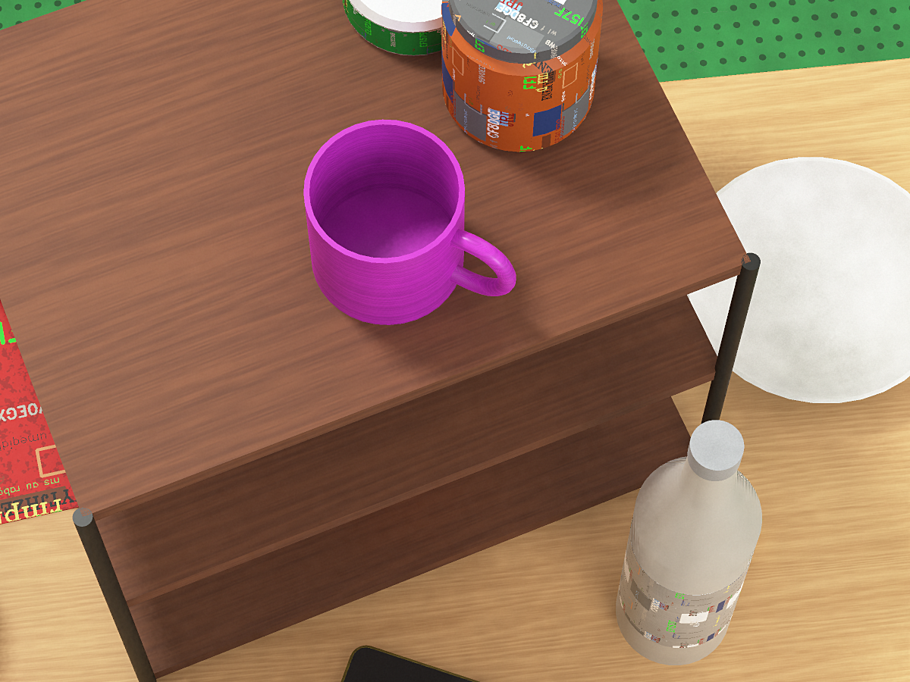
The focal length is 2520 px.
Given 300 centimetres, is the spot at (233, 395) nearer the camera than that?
yes

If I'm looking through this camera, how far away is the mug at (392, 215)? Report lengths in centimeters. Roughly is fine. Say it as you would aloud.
one hundred forty-two centimetres

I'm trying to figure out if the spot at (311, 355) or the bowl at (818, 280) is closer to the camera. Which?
the spot at (311, 355)

